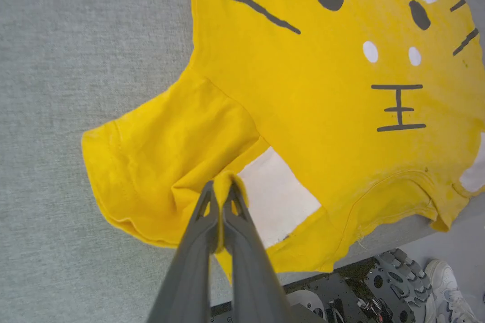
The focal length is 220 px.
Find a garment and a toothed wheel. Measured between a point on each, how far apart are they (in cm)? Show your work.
Garment: at (331, 102), depth ≈ 17.3 cm
Toothed wheel: at (409, 281), depth ≈ 41.2 cm
Gap across the image ≈ 38.4 cm
Depth gap = 41.2 - 17.3 = 23.9 cm
Straight-line distance = √(gap across the image² + depth gap²) = √(38.4² + 23.9²) = 45.2 cm
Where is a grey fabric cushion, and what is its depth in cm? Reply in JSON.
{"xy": [54, 62], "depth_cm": 12.1}
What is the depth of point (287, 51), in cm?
16.1
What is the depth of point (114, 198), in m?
0.12
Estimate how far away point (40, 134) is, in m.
0.12
